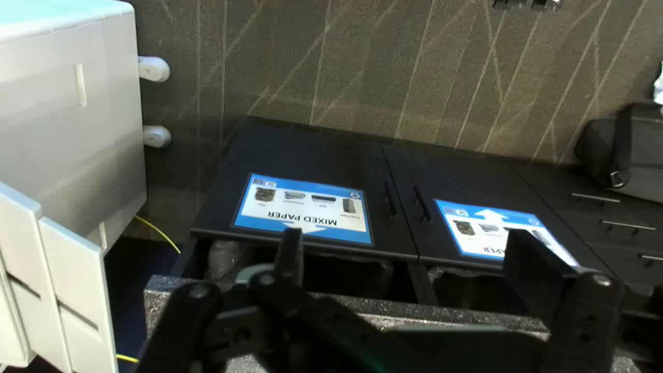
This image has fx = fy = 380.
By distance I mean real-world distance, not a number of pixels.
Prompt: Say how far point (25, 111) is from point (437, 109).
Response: Best guess: 1138 millimetres.

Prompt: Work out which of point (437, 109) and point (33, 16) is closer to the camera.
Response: Going with point (33, 16).

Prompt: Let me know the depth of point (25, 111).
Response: The depth is 724 millimetres.

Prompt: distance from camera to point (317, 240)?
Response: The depth is 761 millimetres.

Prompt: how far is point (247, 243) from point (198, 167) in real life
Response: Roughly 770 millimetres.

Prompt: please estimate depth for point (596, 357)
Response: The depth is 77 millimetres.

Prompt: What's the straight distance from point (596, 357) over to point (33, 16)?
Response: It's about 991 millimetres.

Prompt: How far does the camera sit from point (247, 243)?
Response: Roughly 741 millimetres.

